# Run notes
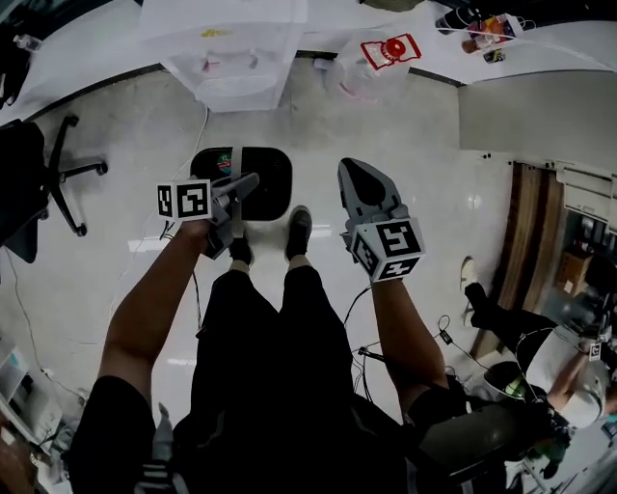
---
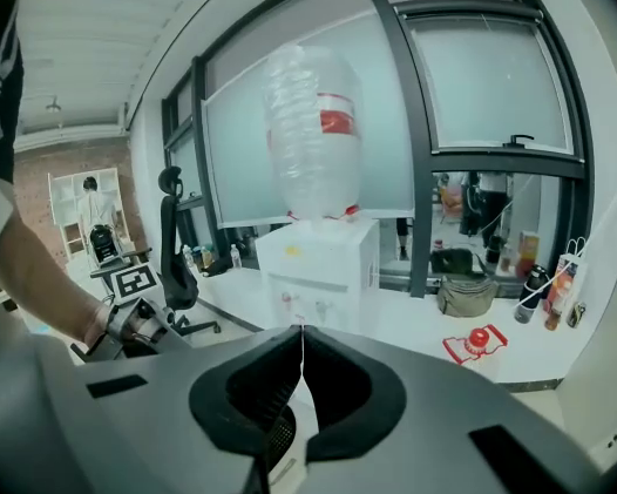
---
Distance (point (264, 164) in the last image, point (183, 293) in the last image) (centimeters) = 97
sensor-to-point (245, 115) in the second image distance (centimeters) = 105
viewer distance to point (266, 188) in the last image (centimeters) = 117
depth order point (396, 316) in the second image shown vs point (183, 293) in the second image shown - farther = point (183, 293) in the second image shown
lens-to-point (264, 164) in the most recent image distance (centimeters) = 111
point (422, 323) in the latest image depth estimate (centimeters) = 68
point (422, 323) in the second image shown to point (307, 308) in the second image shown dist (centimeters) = 56
